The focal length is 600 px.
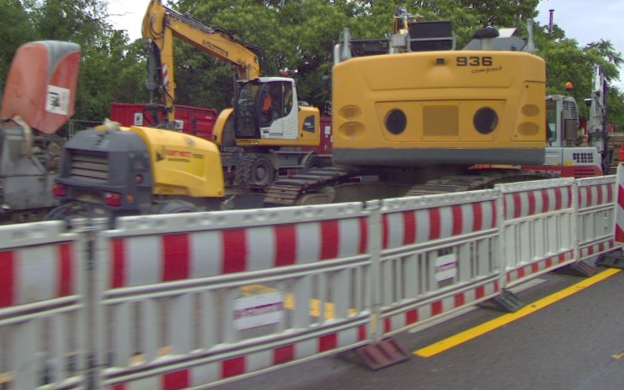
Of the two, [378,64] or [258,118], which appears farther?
[258,118]

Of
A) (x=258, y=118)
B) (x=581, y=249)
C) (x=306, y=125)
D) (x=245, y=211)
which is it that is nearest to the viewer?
(x=581, y=249)

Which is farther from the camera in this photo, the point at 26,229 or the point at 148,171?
the point at 26,229

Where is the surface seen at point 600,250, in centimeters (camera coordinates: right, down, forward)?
(358, 63, 857)

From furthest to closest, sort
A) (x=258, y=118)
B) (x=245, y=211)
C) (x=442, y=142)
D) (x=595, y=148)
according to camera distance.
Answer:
(x=258, y=118) > (x=595, y=148) > (x=245, y=211) > (x=442, y=142)

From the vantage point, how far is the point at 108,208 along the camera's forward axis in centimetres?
717

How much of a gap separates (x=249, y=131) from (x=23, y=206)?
923cm

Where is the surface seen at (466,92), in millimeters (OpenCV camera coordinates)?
(2072, -1354, 8686)

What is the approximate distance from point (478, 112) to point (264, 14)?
16.4m

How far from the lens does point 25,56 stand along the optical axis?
880cm

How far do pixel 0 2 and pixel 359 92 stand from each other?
17.2 meters

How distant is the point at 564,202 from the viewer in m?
7.64

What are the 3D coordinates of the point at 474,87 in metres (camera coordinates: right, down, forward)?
(2.18, -1.43, 8.70)

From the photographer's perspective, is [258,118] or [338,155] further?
[258,118]

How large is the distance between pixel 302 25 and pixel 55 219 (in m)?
22.3

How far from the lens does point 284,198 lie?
9.57 meters

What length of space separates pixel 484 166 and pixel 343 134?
7.48 feet

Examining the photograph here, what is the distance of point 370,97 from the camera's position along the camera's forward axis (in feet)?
29.5

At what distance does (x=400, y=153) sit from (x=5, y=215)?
5745 mm

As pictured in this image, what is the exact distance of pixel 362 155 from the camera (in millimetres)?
9113

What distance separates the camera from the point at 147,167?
7.26m

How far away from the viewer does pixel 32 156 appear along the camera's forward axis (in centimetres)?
842

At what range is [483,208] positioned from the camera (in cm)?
590
